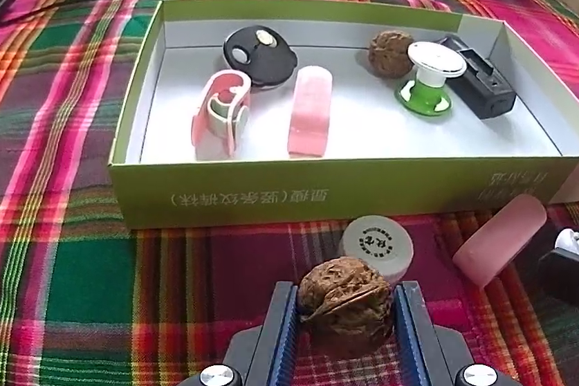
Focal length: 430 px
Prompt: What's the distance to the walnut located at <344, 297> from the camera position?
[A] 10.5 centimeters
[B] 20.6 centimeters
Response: A

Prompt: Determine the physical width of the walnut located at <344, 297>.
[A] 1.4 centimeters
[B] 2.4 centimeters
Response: B

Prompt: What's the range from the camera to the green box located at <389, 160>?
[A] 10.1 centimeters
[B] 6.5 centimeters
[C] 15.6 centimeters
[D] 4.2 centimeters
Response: C

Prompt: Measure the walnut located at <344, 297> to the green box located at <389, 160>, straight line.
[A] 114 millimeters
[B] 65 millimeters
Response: B

